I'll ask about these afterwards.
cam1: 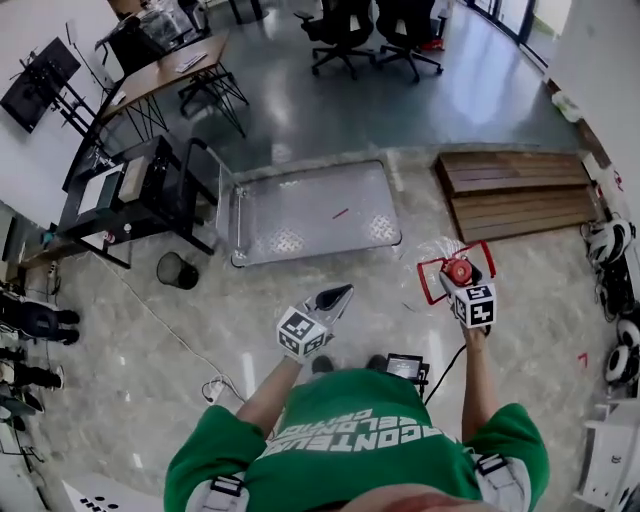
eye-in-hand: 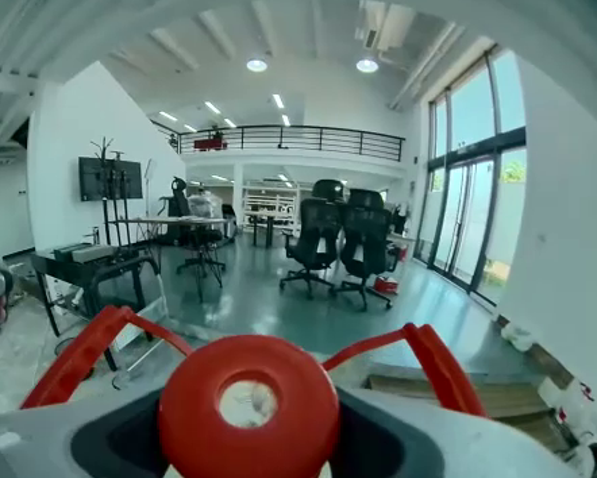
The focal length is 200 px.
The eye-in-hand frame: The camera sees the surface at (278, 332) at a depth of 1.4 m.
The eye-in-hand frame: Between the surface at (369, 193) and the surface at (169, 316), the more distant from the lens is the surface at (369, 193).
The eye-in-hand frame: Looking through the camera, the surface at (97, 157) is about 2.3 m away.
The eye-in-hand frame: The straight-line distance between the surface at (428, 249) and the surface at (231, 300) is 5.1 m.
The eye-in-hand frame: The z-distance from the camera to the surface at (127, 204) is 2.9 m.
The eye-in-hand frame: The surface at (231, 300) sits 1.8 m from the camera.
